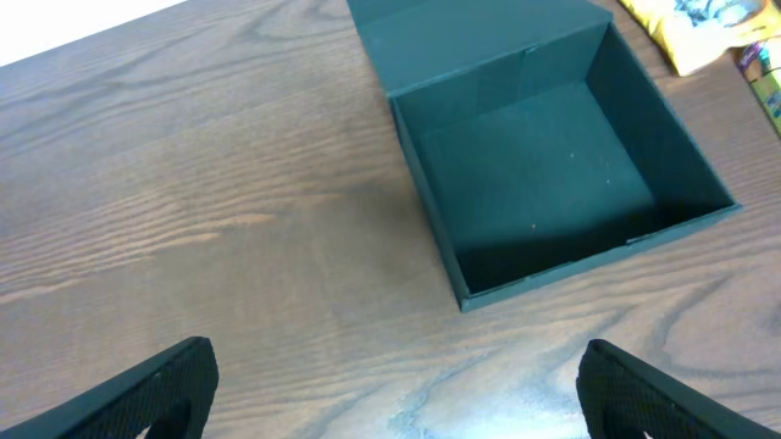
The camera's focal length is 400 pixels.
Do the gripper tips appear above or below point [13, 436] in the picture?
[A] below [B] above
B

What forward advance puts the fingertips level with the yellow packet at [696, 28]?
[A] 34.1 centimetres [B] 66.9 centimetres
A

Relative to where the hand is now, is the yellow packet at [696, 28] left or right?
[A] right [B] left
A

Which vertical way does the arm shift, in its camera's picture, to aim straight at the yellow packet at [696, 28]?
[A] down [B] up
B

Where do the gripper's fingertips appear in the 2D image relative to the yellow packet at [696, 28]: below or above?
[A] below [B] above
A

